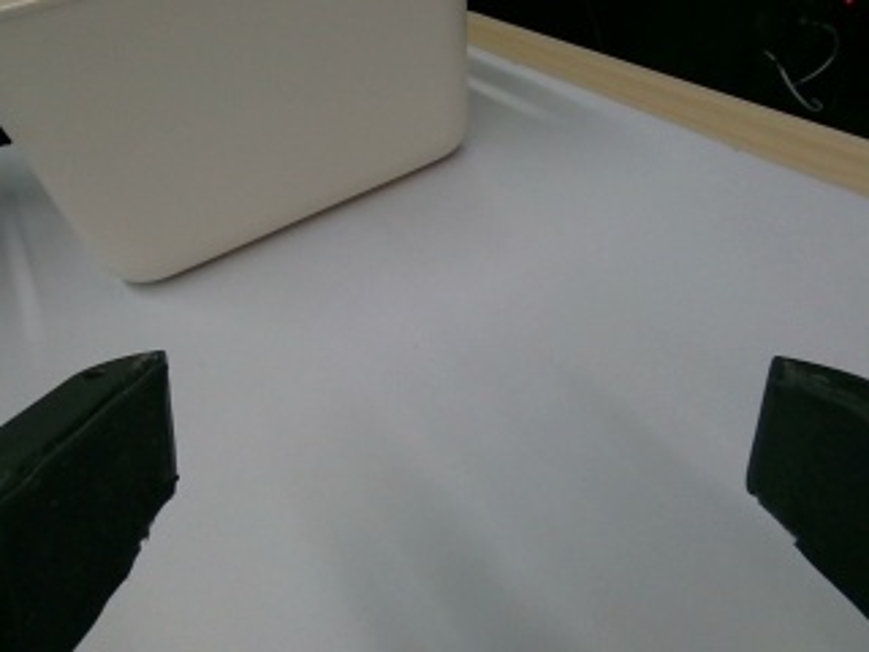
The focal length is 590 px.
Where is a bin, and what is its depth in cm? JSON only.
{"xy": [207, 123], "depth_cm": 28.4}
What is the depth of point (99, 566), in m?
0.071
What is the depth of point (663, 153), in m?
0.362
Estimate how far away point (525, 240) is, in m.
0.321
